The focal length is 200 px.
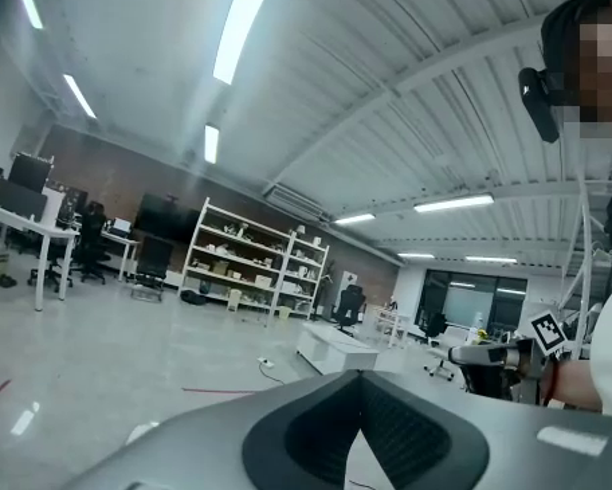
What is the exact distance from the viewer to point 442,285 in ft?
15.91

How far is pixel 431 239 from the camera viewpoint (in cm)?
449.7

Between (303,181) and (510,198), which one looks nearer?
(510,198)

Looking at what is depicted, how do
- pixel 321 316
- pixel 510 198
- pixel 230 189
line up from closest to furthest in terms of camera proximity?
pixel 510 198
pixel 230 189
pixel 321 316

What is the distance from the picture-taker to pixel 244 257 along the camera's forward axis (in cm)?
463.7

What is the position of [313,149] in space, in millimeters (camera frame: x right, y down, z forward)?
(63, -1282, 2670)

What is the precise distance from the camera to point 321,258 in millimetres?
5274

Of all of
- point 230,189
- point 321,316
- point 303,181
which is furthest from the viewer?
point 321,316

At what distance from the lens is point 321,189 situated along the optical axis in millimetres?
4195

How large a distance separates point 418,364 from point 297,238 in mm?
3805

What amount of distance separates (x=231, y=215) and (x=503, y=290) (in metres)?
6.86

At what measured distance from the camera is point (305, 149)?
9.209 ft

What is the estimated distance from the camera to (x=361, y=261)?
20.017 ft

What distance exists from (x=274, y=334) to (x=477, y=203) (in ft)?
11.57

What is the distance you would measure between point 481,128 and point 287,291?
4504 millimetres

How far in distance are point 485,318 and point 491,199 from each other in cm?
399.2

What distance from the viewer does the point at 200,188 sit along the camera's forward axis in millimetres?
4442

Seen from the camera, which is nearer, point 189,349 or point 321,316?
point 189,349

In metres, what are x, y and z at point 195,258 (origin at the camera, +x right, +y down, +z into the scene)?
(-2.347, 0.235, 4.217)

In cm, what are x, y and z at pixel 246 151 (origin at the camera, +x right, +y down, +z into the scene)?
(-108.8, -165.5, 355.3)

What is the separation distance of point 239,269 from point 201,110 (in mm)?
3133

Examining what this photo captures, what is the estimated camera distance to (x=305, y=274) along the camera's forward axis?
16.305 ft

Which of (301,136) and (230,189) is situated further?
(230,189)
